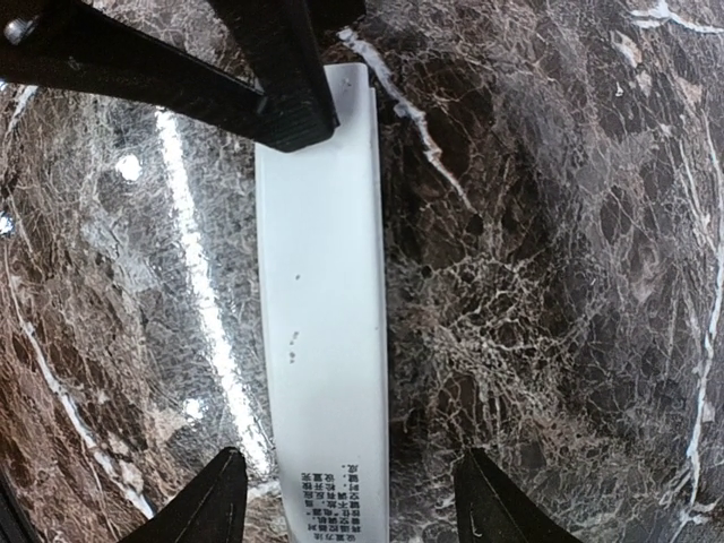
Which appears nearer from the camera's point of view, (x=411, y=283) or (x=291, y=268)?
(x=291, y=268)

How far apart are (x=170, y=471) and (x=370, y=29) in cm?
17.2

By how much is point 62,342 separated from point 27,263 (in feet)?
0.121

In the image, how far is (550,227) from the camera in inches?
4.41

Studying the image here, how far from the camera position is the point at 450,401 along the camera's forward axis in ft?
0.379

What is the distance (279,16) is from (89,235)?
0.372 ft

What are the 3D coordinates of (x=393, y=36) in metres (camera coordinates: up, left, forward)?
(0.078, -0.014, 0.112)

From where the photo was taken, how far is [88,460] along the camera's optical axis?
12.3 cm

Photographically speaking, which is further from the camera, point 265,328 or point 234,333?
point 234,333

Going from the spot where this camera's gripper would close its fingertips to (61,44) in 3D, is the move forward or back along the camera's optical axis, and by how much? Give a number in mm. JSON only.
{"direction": "back", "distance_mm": 48}

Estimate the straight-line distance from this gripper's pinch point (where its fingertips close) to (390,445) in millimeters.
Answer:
27

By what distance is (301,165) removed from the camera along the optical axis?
8.9 cm

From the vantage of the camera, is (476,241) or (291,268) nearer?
(291,268)

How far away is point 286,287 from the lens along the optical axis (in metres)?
0.090

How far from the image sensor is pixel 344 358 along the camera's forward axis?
90 millimetres

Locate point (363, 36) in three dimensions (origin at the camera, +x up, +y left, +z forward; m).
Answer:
(0.078, -0.004, 0.112)

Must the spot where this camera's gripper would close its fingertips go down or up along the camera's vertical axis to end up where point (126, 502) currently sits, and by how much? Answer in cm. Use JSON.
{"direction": "down", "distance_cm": 4.4}

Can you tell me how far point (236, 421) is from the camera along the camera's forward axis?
0.390ft

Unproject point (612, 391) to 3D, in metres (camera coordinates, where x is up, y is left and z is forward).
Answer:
(-0.043, -0.094, 0.113)

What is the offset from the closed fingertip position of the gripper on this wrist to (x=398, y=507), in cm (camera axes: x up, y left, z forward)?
(-3.0, -1.6, 2.4)

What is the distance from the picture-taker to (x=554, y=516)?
11.6 cm

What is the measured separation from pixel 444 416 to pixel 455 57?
11.7 cm

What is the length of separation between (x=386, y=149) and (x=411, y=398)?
0.253 ft

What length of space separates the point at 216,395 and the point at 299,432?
0.042 meters

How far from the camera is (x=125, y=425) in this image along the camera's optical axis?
12.1 centimetres
